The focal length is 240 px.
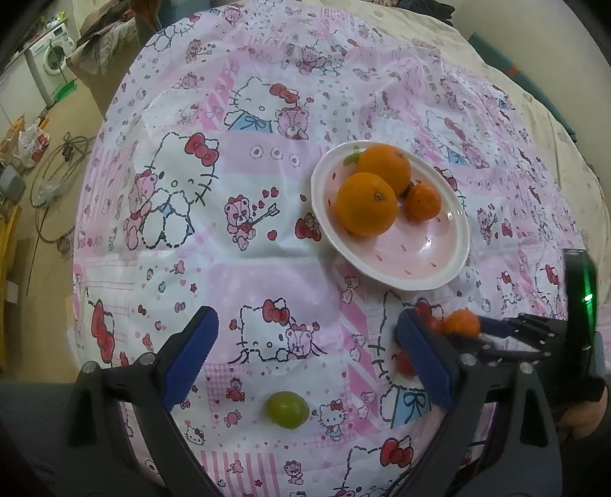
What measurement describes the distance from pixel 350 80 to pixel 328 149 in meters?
0.191

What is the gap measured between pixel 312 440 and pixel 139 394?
0.526 feet

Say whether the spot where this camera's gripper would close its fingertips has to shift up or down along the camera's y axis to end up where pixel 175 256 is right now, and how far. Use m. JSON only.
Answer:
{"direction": "up", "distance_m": 0.025}

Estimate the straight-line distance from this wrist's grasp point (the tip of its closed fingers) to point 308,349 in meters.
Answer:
0.074

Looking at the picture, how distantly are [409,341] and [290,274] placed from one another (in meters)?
0.129

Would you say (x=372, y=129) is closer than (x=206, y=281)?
No

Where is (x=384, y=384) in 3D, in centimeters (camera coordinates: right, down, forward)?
(7.1, 12.8, 18.2)

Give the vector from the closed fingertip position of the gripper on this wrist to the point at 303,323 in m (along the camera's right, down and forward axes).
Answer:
(-0.003, 0.031, 0.062)

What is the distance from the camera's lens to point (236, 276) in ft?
0.632

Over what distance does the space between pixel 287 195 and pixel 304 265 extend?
0.236ft

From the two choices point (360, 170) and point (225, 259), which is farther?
point (360, 170)

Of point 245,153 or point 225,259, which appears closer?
point 225,259

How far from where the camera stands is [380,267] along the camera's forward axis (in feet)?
0.724

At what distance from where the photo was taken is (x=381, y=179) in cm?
21.3

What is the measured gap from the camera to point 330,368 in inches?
7.09

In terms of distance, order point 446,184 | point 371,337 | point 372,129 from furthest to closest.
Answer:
point 372,129 → point 446,184 → point 371,337

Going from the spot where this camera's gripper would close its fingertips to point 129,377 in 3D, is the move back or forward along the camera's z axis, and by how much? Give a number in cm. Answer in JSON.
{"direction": "back", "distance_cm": 7.6}

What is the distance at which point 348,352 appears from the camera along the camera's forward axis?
190 mm

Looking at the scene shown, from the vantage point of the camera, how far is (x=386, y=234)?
0.248 m

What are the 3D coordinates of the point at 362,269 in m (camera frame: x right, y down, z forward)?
(0.047, 0.020, 0.194)

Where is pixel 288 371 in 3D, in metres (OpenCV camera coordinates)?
(-0.015, 0.102, 0.171)

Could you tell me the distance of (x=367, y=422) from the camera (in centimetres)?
16.0

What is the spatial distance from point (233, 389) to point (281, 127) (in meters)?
0.281

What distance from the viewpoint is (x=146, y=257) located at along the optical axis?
0.561 feet

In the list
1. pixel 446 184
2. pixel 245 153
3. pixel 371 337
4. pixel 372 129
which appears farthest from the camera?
pixel 372 129

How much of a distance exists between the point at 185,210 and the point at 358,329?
0.195 meters

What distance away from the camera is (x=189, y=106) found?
233mm
